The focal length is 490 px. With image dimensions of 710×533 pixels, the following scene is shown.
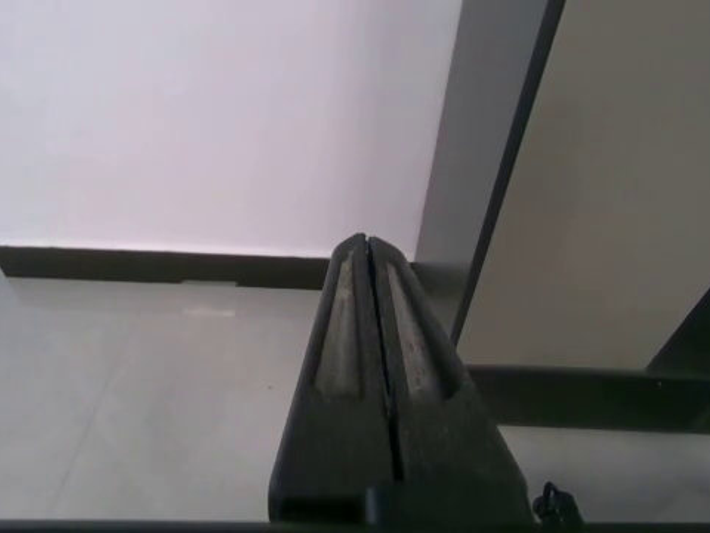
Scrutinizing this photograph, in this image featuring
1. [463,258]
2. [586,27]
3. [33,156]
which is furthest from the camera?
[33,156]

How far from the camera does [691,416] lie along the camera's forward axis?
58.1 centimetres

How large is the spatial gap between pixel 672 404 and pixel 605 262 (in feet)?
0.926

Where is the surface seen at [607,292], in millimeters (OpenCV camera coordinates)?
(216, 23, 424)

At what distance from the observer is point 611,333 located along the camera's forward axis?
18.31 inches

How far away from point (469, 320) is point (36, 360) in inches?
22.53

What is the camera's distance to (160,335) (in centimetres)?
66.5

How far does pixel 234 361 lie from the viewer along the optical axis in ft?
2.099

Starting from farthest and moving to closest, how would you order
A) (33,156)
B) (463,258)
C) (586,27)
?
(33,156), (463,258), (586,27)

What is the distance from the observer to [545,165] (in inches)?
13.04

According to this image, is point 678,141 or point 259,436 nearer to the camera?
point 678,141

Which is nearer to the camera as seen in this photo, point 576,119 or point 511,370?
point 576,119

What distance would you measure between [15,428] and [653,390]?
0.742 metres

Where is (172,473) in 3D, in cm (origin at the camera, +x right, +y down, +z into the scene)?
(-20.7, 23.4, 52.8)

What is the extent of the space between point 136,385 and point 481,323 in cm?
44.0

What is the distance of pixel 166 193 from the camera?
644mm

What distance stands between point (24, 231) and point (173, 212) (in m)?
0.234

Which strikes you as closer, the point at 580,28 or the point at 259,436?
the point at 580,28

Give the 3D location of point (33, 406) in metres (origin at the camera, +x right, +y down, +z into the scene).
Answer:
(-0.405, 0.176, 0.577)

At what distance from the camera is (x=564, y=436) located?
594mm

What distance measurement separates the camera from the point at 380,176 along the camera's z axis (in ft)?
2.057

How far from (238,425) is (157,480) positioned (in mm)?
106

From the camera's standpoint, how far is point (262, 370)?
0.633 m
